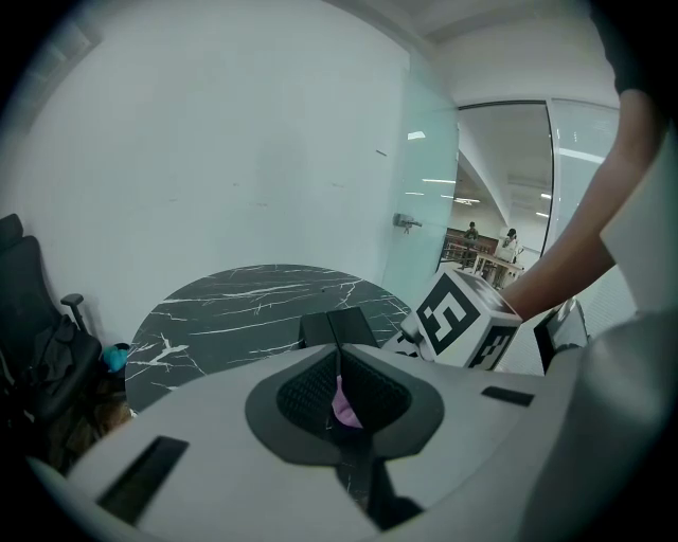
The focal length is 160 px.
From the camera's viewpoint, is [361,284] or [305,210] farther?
[305,210]

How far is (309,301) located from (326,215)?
0.510 meters

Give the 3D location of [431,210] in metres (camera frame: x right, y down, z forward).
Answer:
(0.768, -0.485, 1.169)

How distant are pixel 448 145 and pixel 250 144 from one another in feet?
5.070

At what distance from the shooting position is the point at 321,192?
2.524ft

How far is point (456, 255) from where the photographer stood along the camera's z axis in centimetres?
322.3

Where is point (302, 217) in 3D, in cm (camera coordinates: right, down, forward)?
(-18.0, -25.6, 76.5)

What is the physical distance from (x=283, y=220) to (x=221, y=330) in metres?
0.561

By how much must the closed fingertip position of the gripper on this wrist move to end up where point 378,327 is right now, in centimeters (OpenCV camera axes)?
(9.8, 10.3, 29.3)

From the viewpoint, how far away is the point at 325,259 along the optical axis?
0.898 m

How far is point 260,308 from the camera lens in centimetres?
41.3

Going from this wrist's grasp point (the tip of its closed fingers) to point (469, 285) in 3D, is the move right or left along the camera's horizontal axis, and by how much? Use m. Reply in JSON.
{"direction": "right", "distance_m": 0.094}

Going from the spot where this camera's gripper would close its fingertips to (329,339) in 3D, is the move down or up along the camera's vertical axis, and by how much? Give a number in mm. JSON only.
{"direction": "down", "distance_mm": 59}

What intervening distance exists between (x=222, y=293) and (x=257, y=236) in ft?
1.104

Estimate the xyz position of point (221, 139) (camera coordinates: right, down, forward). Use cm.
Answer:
(-49.1, -54.7, 47.1)

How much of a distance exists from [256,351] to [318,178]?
0.776 metres

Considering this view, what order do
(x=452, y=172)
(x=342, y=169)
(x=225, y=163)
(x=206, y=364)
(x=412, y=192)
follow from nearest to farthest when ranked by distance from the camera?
(x=206, y=364) < (x=225, y=163) < (x=342, y=169) < (x=412, y=192) < (x=452, y=172)

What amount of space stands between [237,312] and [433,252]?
1499mm

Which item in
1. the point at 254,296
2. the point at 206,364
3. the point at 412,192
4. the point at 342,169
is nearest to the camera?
the point at 206,364

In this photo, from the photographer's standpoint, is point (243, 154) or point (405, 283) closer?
point (243, 154)

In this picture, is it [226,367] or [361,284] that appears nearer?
[226,367]

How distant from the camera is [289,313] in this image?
41.5 cm

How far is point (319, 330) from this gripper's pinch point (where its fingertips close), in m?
0.150

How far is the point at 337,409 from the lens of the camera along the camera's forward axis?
0.164 metres

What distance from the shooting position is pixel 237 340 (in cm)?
29.5

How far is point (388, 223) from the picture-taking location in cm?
103.1

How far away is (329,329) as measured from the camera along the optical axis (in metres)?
0.255
